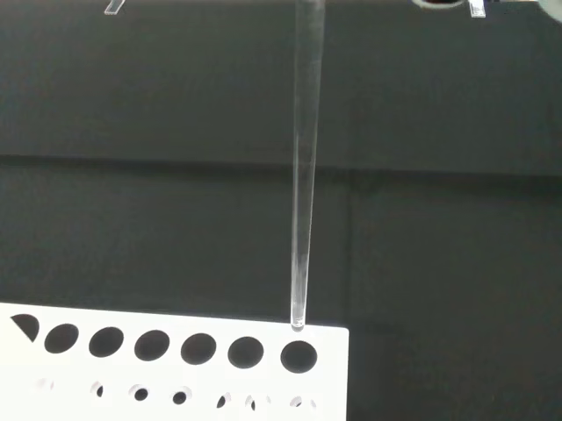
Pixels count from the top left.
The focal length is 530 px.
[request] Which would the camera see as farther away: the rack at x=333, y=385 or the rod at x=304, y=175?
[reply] rod
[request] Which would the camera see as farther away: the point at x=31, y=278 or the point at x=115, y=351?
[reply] point at x=31, y=278
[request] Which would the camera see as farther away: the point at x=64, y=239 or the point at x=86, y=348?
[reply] point at x=64, y=239
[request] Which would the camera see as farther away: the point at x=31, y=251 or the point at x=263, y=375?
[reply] point at x=31, y=251
